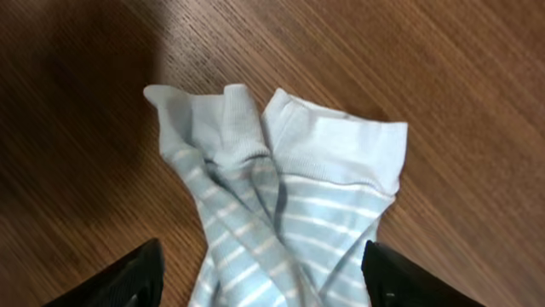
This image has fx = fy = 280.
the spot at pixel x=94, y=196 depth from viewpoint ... 14.2 cm.
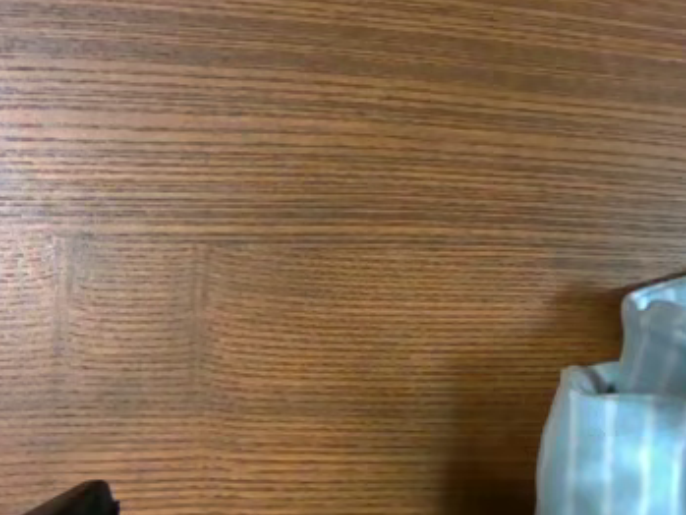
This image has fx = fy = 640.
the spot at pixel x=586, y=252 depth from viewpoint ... 19.3 cm.
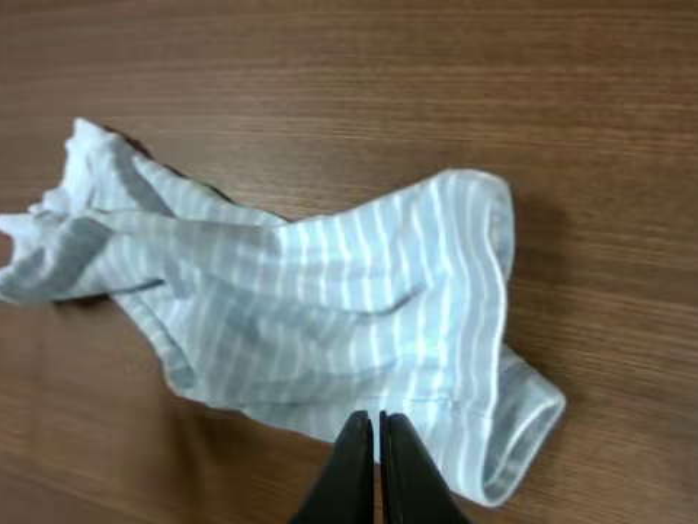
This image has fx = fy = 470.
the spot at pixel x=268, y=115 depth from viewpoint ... 24.7 cm.
